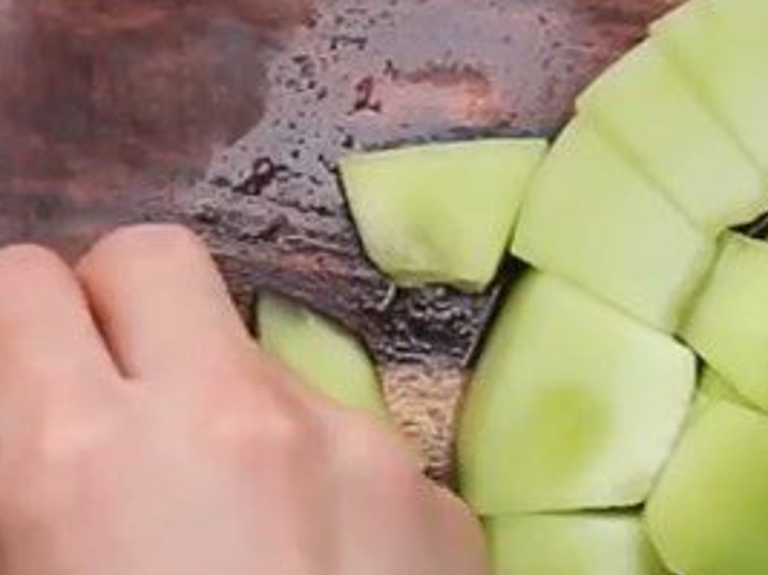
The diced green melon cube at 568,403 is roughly 3.5cm across.
